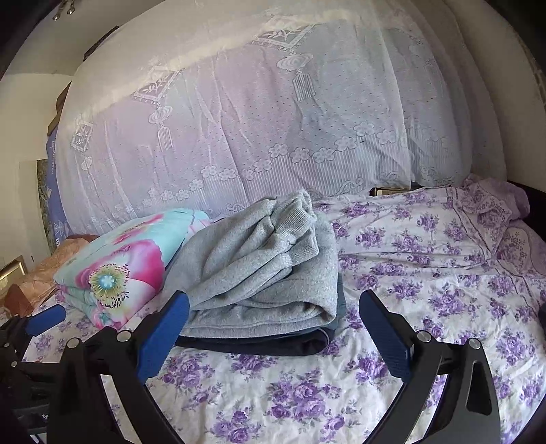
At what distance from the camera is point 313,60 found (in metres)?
0.413

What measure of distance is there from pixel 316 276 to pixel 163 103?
68.8cm

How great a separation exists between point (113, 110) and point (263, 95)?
23.38 inches

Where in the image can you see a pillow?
(491,212)

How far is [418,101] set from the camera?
36.8 cm

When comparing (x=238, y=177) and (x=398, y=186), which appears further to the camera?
(x=238, y=177)

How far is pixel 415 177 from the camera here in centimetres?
44.2

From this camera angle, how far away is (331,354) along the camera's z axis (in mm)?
235

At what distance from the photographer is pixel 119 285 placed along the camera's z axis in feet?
1.015

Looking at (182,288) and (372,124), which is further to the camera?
(372,124)

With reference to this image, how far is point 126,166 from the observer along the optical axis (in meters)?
0.603

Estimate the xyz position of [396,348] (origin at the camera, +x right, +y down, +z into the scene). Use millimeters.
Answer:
(49, 47, 64)

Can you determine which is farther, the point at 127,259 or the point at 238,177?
the point at 238,177

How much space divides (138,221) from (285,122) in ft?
1.828

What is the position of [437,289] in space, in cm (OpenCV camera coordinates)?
(28.9, 10.2, 27.8)

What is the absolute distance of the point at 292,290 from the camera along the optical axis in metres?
0.219

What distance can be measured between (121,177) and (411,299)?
926 mm

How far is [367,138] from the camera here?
436 millimetres
